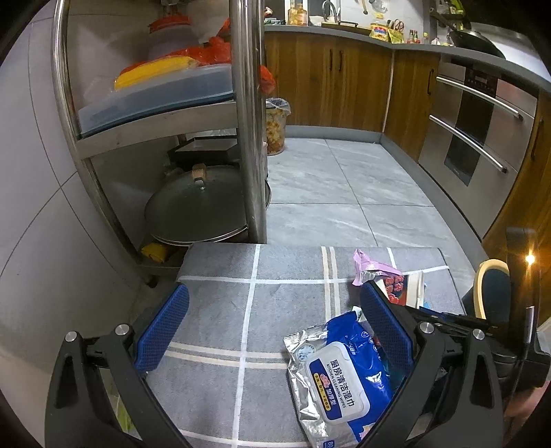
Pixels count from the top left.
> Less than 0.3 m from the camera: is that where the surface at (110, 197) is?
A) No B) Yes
A
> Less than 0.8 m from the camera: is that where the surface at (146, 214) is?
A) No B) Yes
B
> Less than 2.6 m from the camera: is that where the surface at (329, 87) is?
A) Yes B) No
A
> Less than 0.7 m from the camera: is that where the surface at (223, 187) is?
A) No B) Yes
B
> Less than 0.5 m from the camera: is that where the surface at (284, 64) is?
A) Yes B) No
B
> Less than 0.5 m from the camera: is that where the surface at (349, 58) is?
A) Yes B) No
B
